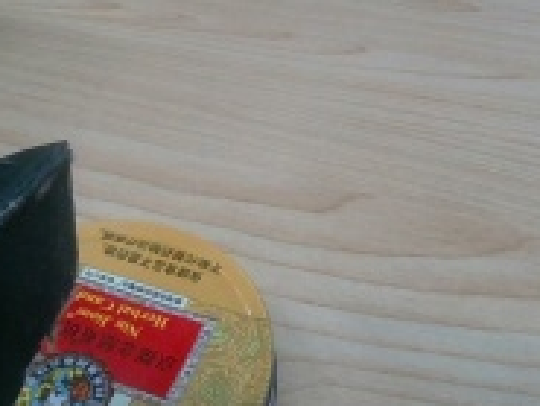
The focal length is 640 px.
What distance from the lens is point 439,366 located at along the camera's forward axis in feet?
0.513

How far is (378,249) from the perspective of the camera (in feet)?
0.605

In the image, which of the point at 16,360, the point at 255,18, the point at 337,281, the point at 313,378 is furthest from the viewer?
the point at 255,18

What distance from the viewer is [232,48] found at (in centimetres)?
27.0

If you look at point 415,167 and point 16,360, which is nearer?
point 16,360

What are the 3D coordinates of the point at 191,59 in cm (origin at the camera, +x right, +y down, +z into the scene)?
(-3.3, -6.0, 25.9)

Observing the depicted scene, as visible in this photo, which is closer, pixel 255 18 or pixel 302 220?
pixel 302 220

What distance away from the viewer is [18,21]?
0.278 m

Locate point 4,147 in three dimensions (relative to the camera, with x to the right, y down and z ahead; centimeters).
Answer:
(-8.9, -1.9, 21.0)

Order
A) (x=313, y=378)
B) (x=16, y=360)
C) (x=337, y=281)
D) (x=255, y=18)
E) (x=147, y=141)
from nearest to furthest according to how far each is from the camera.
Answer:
1. (x=16, y=360)
2. (x=313, y=378)
3. (x=337, y=281)
4. (x=147, y=141)
5. (x=255, y=18)

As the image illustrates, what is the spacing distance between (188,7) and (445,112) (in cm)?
13.4

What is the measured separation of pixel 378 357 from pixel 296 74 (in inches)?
5.28

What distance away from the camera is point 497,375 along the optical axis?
6.13 inches

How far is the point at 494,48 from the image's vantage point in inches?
11.13

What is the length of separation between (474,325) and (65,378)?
101 mm

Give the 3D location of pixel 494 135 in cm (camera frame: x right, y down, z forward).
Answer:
(8.1, -2.5, 23.0)

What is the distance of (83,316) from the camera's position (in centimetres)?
13.2

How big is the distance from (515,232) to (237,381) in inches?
4.32

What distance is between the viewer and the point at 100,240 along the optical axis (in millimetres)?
148

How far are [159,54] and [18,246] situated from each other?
199mm

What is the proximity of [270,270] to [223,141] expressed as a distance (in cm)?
6.1

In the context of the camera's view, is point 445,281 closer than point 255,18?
Yes

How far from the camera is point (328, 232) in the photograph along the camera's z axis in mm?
189
